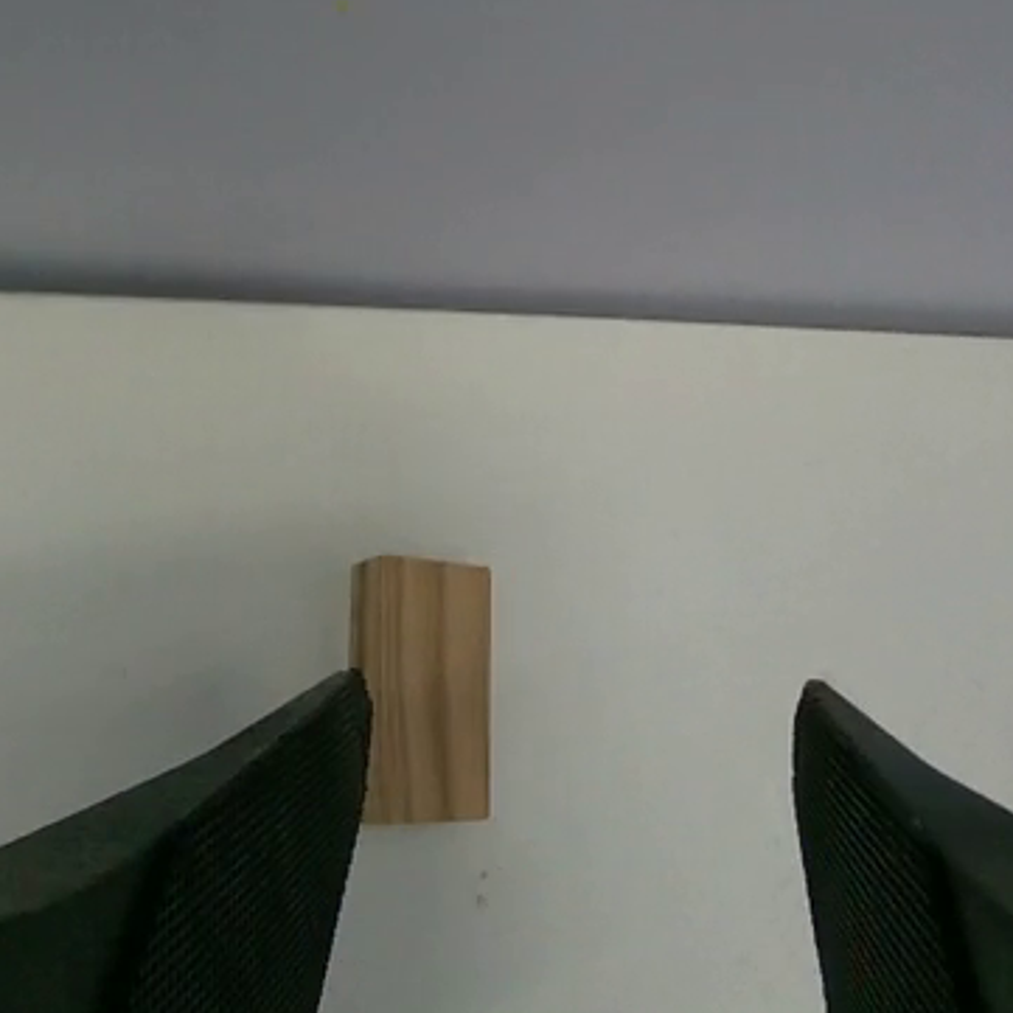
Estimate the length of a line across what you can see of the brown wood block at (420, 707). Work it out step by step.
Physical span ~ 5.9 cm
Edge pixels: (420, 559), (420, 820)
Span in the image = 820 - 559 = 261 px
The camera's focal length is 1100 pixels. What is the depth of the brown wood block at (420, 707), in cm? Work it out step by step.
Depth = focal length * physical span / span in the image = 1100 * 5.9 / 261 = 24.9 cm
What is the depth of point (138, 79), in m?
0.17
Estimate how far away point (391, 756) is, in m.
0.25
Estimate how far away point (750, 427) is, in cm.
35.0
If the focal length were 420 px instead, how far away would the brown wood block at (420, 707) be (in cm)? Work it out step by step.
Depth = focal length * physical span / span in the image = 420 * 5.9 / 261 = 9.5 cm
